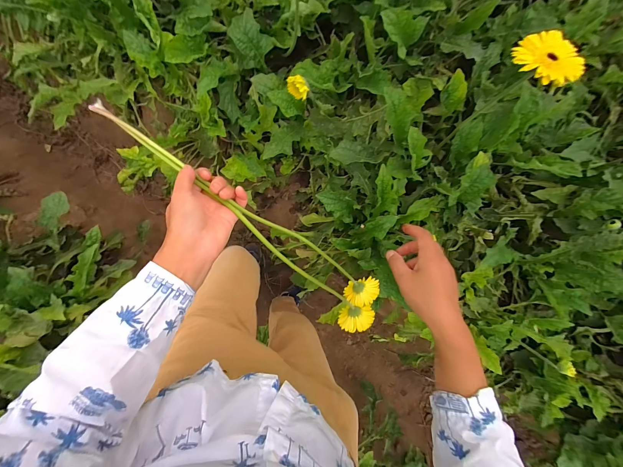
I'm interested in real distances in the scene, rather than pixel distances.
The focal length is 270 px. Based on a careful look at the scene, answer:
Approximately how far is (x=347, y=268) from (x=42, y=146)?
146.1cm

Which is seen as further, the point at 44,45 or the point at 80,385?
the point at 44,45

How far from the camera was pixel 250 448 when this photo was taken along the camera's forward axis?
0.254m

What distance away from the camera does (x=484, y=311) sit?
78.5 cm

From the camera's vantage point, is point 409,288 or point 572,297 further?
point 572,297

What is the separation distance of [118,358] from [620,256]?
918mm

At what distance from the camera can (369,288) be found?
0.526 m

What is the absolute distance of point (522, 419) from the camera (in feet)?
5.131

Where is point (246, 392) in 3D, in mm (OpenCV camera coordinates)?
(-83, 205, 349)

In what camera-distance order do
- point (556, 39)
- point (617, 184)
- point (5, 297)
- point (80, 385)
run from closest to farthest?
point (80, 385) → point (556, 39) → point (617, 184) → point (5, 297)

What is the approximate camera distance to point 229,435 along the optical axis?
29.2 cm

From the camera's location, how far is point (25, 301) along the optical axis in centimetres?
71.6

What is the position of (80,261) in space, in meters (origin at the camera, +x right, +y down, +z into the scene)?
(-0.590, 0.072, 0.694)

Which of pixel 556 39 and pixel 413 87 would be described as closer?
pixel 556 39

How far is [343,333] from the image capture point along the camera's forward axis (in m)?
1.343

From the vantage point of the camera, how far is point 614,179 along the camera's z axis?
643mm

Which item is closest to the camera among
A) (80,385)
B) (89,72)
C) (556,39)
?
(80,385)

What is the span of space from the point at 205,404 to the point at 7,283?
0.769 meters

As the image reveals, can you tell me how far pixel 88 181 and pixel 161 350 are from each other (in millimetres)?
1315

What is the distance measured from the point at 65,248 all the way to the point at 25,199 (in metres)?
0.404

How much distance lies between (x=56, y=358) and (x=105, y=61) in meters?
0.984

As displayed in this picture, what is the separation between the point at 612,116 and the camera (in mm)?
788

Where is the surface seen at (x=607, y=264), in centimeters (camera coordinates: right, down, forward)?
(64.8, 6.7, 59.4)
